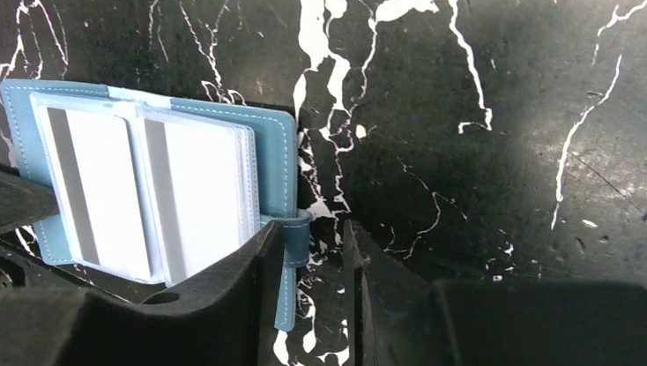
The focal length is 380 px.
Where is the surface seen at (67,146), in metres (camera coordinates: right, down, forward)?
(-0.122, -0.017, 0.183)

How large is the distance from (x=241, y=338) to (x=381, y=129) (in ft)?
0.271

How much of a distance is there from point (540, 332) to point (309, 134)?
122mm

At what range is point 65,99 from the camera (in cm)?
17.3

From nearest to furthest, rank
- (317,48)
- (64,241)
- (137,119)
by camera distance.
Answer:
(317,48) → (137,119) → (64,241)

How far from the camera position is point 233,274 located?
3.55 inches

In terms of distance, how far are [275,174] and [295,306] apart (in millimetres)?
67

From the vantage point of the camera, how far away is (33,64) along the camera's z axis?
0.647 ft

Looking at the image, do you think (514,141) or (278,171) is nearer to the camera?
(514,141)

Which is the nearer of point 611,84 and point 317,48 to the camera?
point 611,84

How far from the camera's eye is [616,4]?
97 mm

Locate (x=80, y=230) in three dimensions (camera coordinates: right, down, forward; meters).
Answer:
(-0.128, 0.025, 0.202)

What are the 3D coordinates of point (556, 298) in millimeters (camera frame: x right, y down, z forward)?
(20, 10, 33)

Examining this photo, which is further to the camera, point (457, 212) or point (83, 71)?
point (83, 71)

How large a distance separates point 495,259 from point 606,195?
4.0 centimetres

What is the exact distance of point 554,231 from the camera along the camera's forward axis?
0.123m

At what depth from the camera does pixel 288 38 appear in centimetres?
13.6

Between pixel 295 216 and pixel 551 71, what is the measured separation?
102 mm

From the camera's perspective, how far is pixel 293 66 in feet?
0.458

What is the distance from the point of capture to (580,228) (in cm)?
11.9

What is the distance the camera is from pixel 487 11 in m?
0.109

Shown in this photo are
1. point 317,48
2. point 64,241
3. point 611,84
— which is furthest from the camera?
point 64,241

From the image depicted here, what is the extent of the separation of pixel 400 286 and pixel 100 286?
0.240m
